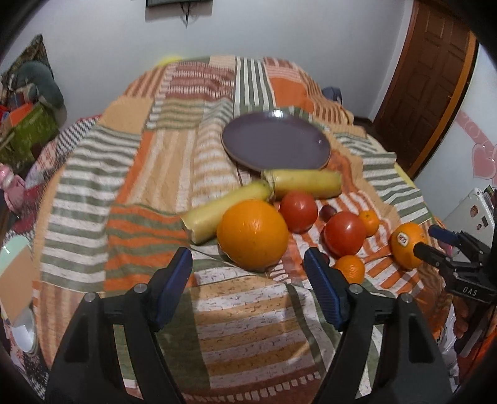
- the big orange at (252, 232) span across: 5.9 cm
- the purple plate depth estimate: 33.1 cm
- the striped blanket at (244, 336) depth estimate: 12.4 cm
